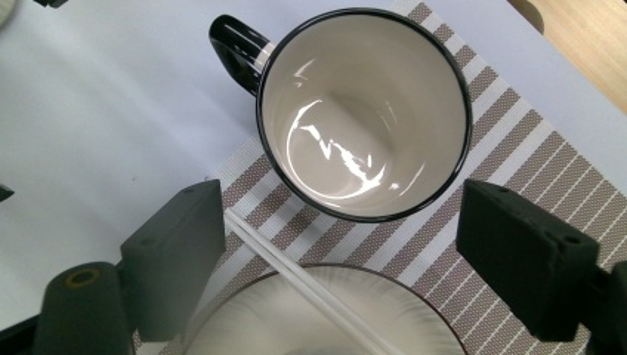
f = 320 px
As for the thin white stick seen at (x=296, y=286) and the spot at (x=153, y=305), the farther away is the thin white stick seen at (x=296, y=286).
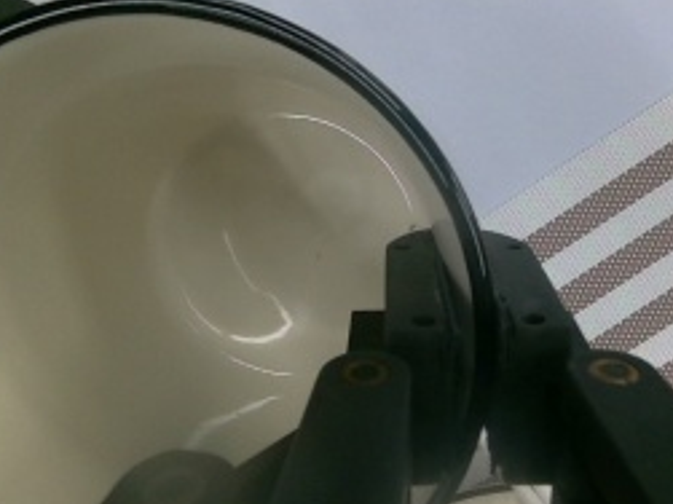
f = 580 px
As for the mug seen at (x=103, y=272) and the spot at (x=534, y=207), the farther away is the spot at (x=534, y=207).
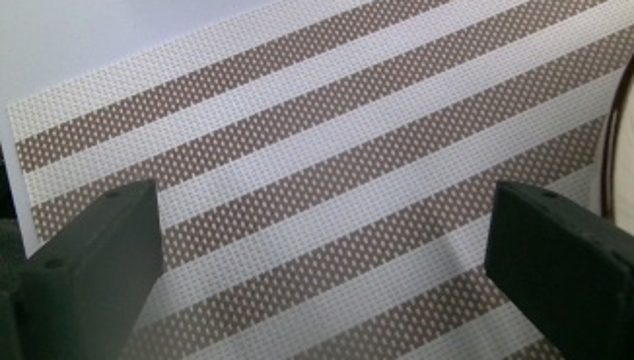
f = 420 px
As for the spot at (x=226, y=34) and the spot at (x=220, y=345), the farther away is the spot at (x=226, y=34).
